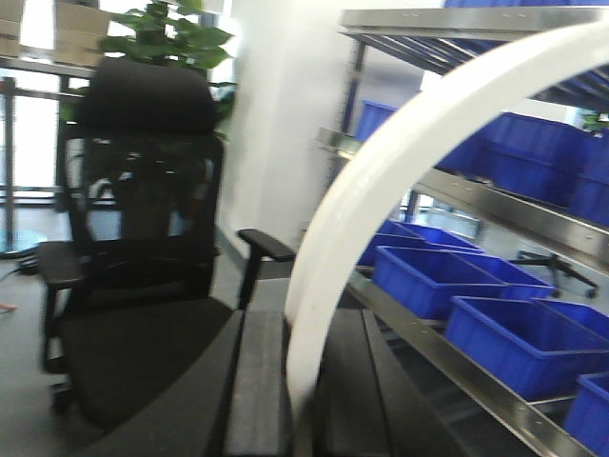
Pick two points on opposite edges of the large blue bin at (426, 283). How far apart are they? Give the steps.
True size ≈ 48.5 cm
Edge pixels: (373, 278), (501, 291)
Apparent size = √((501 − 373)² + (291 − 278)²) = 129 px
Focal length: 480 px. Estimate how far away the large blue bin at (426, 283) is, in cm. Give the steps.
Distance from the camera = focal length × true size ÷ apparent size = 480 × 48.5 ÷ 129 = 180.5 cm
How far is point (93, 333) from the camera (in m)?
1.258
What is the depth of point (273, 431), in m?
0.076
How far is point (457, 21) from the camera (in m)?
1.561
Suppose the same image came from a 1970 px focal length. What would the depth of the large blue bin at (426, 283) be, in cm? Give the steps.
Distance from the camera = focal length × true size ÷ apparent size = 1970 × 48.5 ÷ 129 = 740.7 cm
